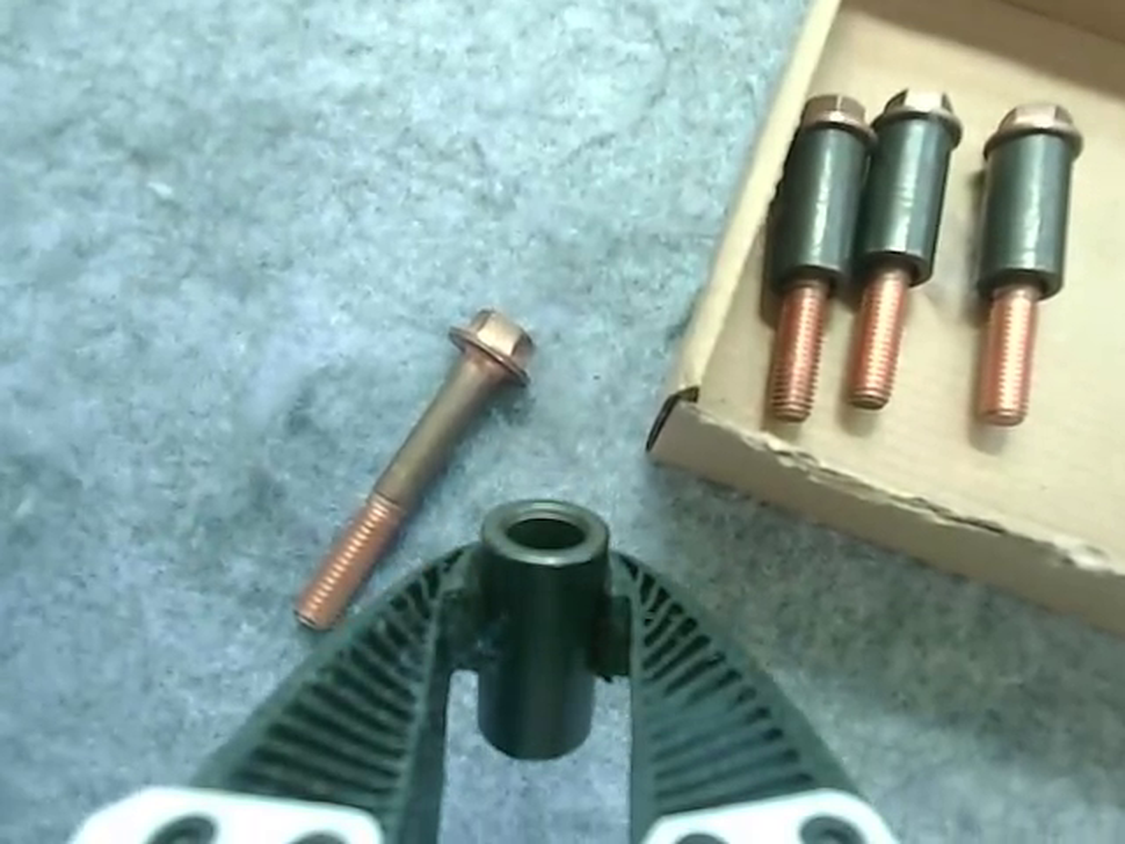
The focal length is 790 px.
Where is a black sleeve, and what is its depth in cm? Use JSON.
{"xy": [538, 635], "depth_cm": 11.4}
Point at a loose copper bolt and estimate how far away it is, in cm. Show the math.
Pixel: (415, 465)
Endpoints: (300, 595), (514, 323)
Size in pixels = sqrt((514 - 300)^2 + (595 - 323)^2) = 346 px
Actual size: about 7.1 cm
Distance from the camera = focal length * actual size / size in pixels = 790 * 7.1 / 346 = 16.2 cm
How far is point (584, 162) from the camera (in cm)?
19.4
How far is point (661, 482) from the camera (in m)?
0.174
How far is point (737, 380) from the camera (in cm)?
18.0
